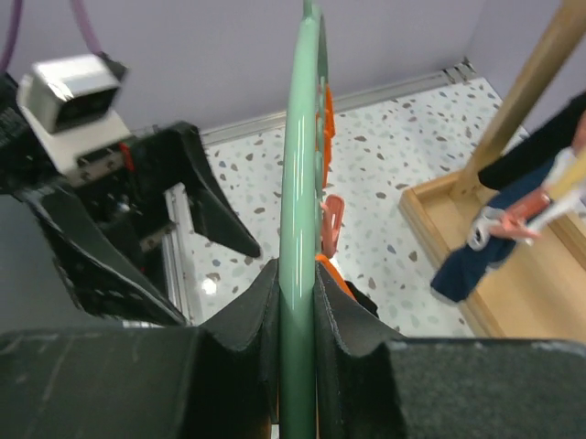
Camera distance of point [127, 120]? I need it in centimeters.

74.4

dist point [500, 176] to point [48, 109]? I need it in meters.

0.515

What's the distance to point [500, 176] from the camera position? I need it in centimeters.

49.7

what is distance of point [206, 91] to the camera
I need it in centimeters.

73.7

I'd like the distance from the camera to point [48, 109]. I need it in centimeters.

21.0

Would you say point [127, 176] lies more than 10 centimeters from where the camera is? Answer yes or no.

Yes

